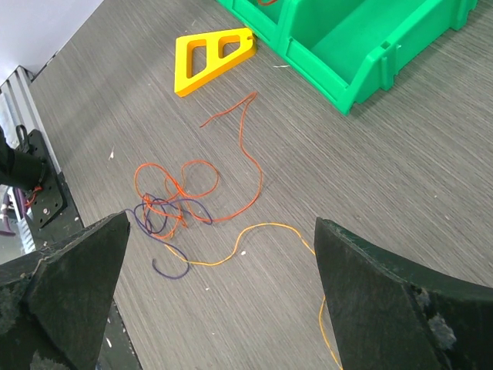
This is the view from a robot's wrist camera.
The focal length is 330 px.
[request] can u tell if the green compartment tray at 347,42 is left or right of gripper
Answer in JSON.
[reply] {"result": "right"}
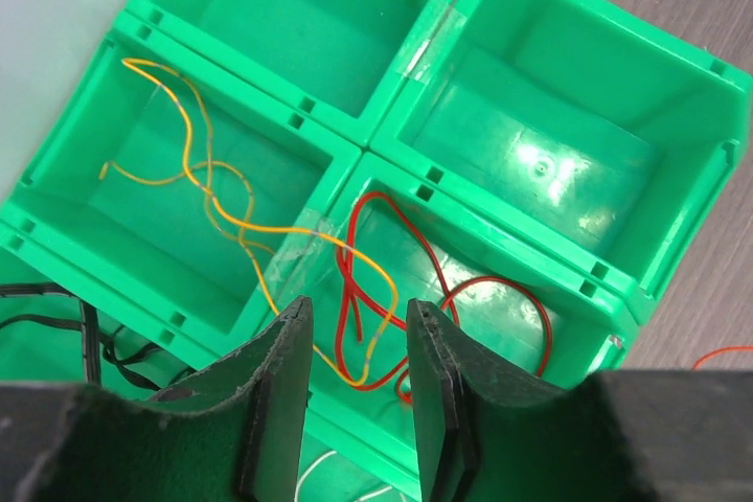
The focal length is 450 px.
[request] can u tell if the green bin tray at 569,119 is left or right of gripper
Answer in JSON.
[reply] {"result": "right"}
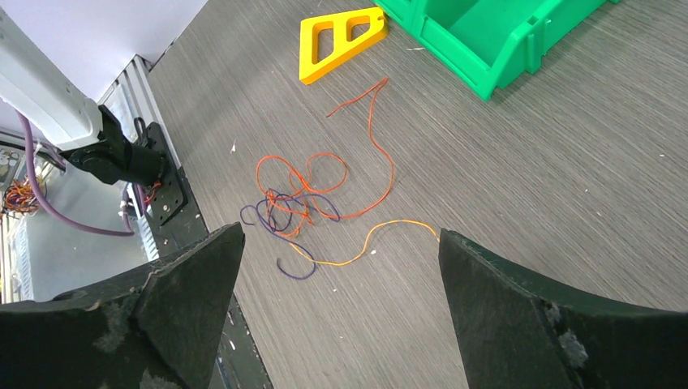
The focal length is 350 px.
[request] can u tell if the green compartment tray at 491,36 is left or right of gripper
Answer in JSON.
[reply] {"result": "right"}
